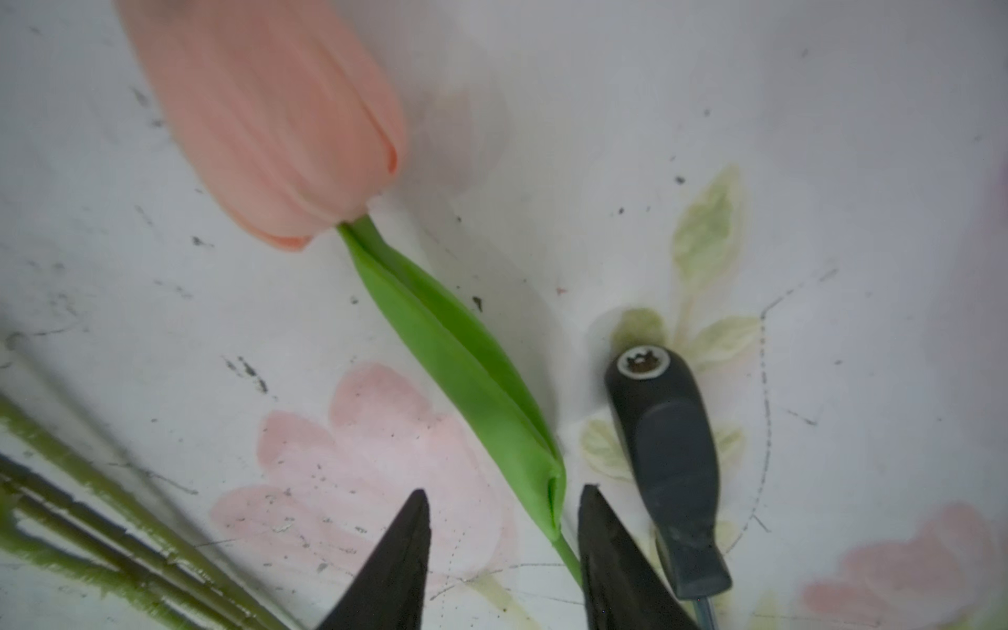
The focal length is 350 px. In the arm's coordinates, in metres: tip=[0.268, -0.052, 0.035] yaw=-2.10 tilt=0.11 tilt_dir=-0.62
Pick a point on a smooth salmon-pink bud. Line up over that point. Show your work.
Smooth salmon-pink bud: pixel (274, 93)
Where the gripper would land: (501, 479)
Error right in the picture ≈ -0.034 m
Error up in the picture ≈ 0.090 m
Picture right, in the arm's axes = (cos(yaw), sin(yaw)) = (cos(-2.10), sin(-2.10)) = (-0.505, -0.863)
Picture up, in the arm's axes = (-sin(yaw), cos(yaw)) = (0.863, -0.505)
Move = error right × picture right + error up × picture up = -0.034 × (-0.505, -0.863) + 0.090 × (0.863, -0.505) = (0.095, -0.016) m
New position = tip + move = (0.268, -0.052) + (0.095, -0.016) = (0.363, -0.068) m
Length of the move = √(0.095² + (-0.016)²) = 0.096 m
Already lined up (within 0.02 m)? 0.096 ≥ 0.02, so no
